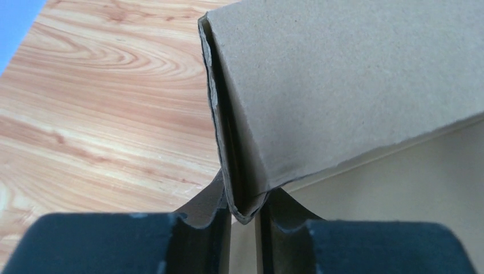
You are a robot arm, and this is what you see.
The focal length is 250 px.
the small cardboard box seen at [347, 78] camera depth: 0.080 m.
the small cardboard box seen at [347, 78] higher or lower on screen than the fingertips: Higher.
